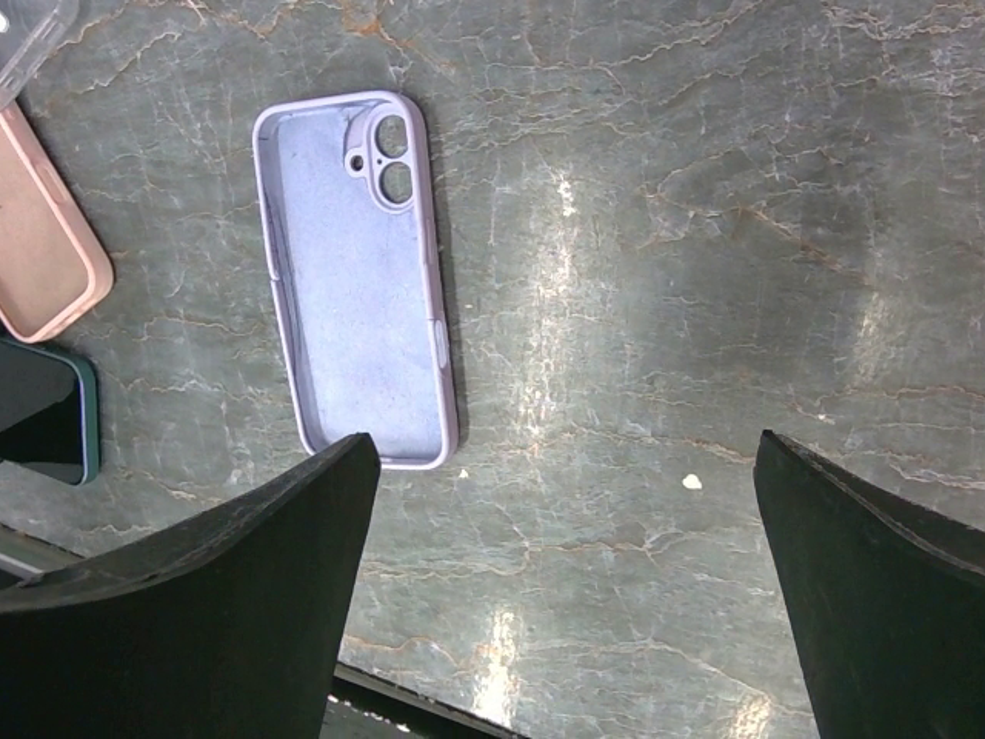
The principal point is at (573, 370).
From the gripper's fingertips, what is the position of the dark phone, in cm? Axes: x right, y forward, z up.
-30.0, 20.1, 0.8
